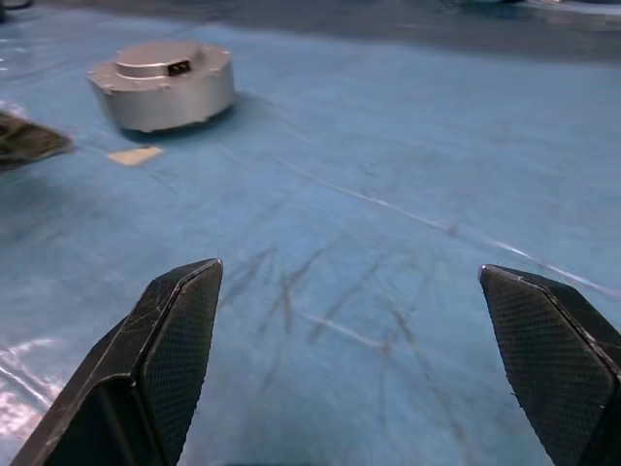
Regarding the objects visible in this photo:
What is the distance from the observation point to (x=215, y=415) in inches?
4.42

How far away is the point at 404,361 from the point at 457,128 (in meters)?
0.167

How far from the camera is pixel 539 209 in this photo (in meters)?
0.173

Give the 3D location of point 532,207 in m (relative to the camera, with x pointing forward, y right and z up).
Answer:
(0.174, 0.104, 0.013)

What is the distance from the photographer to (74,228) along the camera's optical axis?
0.188 m

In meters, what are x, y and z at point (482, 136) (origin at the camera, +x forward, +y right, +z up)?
(0.225, 0.105, 0.059)

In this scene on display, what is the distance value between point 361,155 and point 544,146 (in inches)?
4.03

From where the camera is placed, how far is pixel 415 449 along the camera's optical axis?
10.1cm

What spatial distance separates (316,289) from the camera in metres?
0.147

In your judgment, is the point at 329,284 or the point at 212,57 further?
the point at 212,57

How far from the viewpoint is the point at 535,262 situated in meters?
0.149

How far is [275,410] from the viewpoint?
11.2 cm

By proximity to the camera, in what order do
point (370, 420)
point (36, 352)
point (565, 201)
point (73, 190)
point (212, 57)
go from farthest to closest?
point (212, 57)
point (73, 190)
point (565, 201)
point (36, 352)
point (370, 420)

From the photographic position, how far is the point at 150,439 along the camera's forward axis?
63 mm

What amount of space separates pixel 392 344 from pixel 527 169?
131 millimetres

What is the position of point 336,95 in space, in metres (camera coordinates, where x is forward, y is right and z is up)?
(0.287, 0.023, 0.105)

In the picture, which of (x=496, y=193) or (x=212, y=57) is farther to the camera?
(x=212, y=57)

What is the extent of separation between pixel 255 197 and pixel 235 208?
0.50 inches

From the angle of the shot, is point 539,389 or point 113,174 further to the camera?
point 113,174

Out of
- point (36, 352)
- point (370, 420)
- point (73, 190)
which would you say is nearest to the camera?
point (370, 420)

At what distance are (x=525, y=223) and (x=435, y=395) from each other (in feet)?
0.313

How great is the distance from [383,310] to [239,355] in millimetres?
53

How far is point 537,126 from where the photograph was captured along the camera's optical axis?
22.8cm
